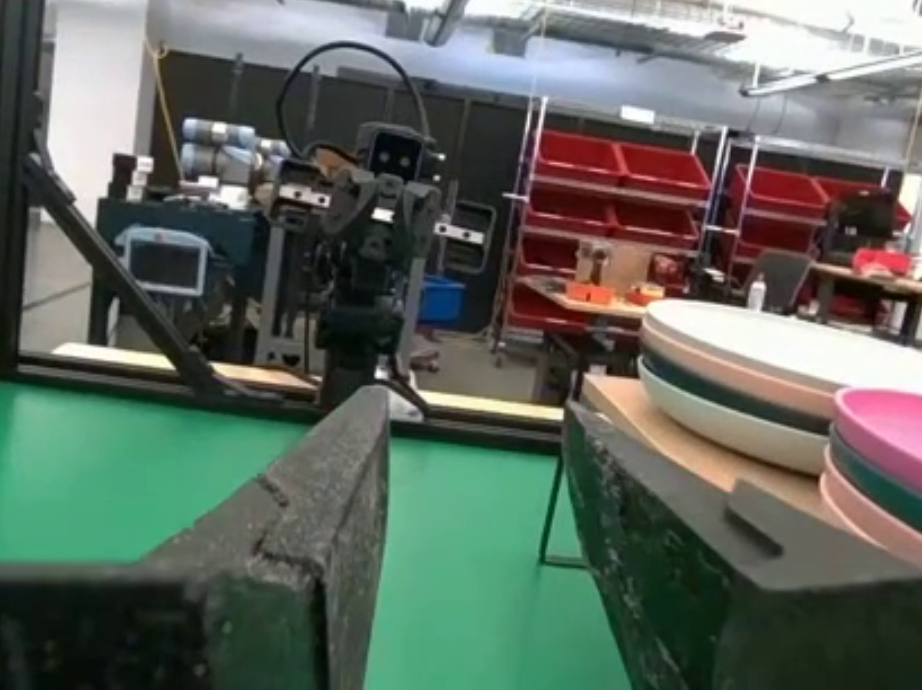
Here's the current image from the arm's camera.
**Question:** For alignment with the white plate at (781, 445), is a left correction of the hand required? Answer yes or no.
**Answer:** No.

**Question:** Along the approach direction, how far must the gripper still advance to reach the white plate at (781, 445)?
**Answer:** 0.20 m.

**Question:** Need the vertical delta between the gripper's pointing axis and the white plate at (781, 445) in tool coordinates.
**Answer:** Down: 0.13 m.

